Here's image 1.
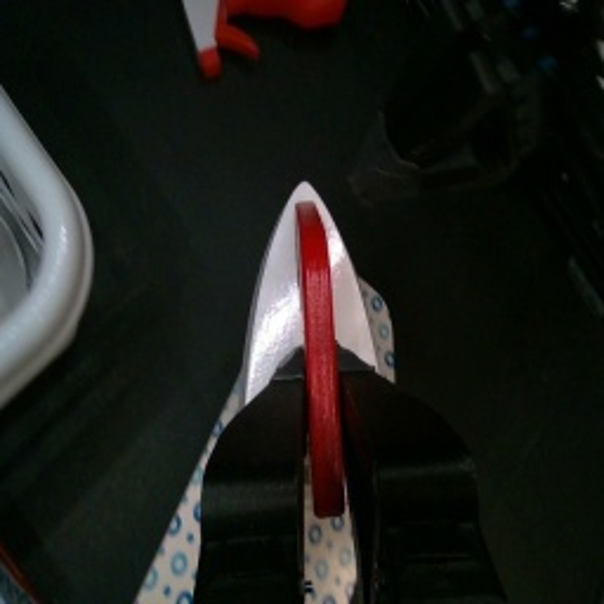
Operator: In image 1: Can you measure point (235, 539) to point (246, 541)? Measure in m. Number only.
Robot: 0.002
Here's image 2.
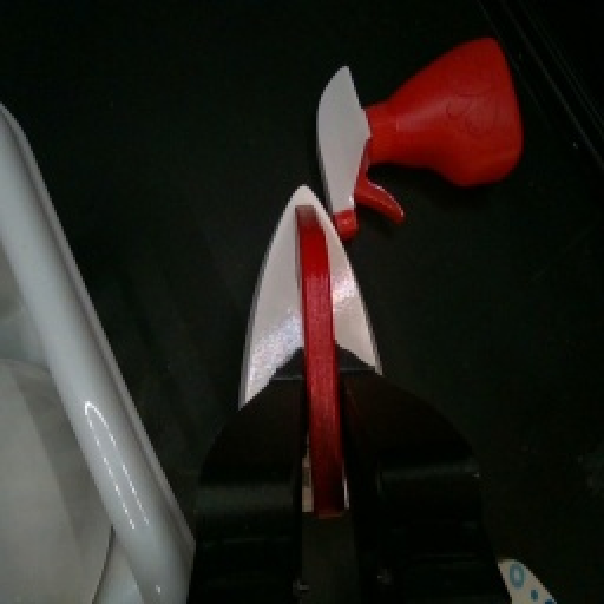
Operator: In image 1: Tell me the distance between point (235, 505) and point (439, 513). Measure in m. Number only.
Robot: 0.040
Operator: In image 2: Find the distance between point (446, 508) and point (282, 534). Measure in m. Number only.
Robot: 0.032
